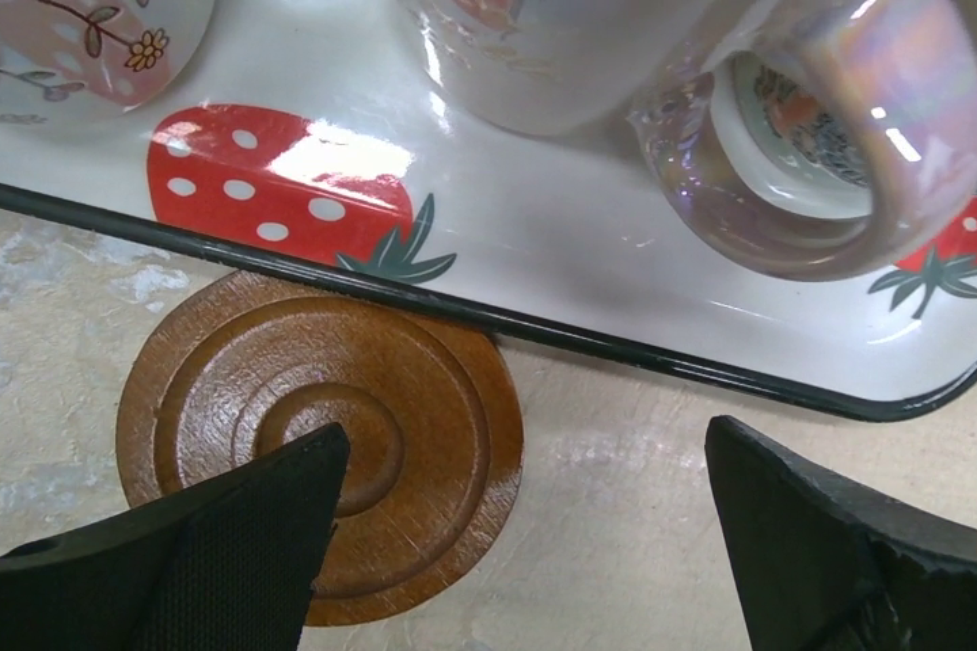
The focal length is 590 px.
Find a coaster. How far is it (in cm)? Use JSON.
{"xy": [274, 358], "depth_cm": 16.1}
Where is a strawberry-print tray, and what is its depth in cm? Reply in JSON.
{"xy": [301, 170], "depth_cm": 15.6}
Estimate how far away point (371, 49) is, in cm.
15.4
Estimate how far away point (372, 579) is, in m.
0.174
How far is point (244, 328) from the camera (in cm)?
15.6
